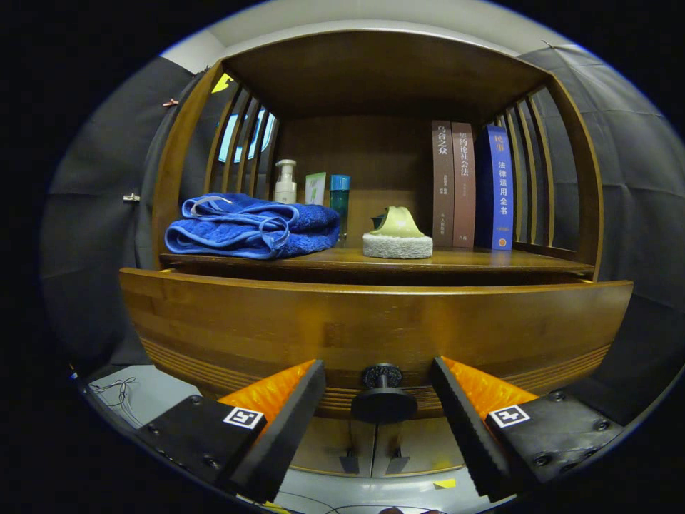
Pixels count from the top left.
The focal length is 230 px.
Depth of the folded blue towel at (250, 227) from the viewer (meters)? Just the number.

0.209

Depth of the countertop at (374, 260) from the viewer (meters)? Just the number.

0.201

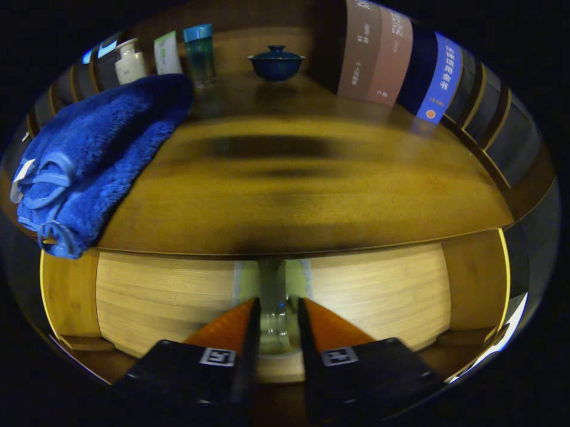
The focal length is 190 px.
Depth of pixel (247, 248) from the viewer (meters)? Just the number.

0.081

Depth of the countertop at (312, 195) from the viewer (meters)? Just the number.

0.099

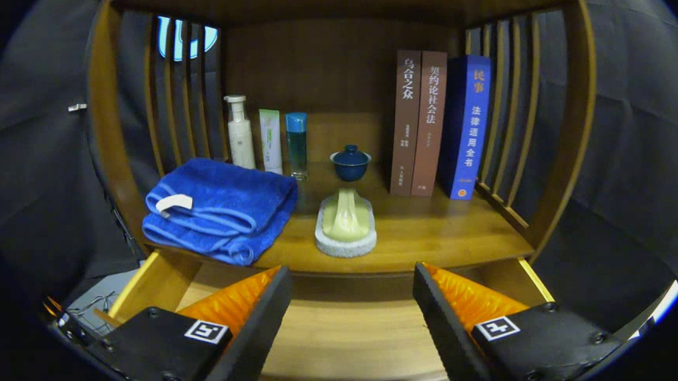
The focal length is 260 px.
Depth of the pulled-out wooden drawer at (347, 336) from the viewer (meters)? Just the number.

0.285

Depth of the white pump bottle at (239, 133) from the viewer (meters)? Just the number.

0.430

